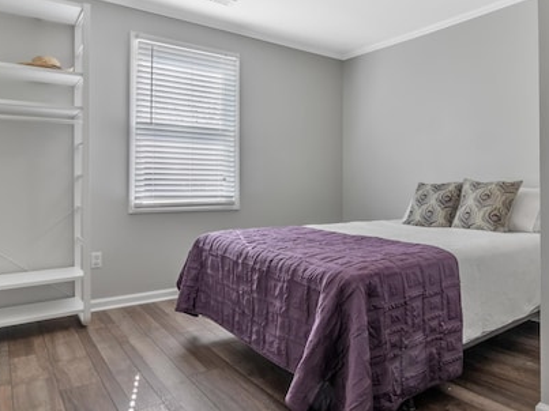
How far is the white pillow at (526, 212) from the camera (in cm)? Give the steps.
Opposite edges: (524, 186), (524, 232)
Physical span ≈ 32.0 cm
Span in pixels = 232 - 186 = 46 px
Focal length ≈ 420 px
Depth = focal length * physical span / span in pixels = 420 * 32.0 / 46 = 292.2 cm
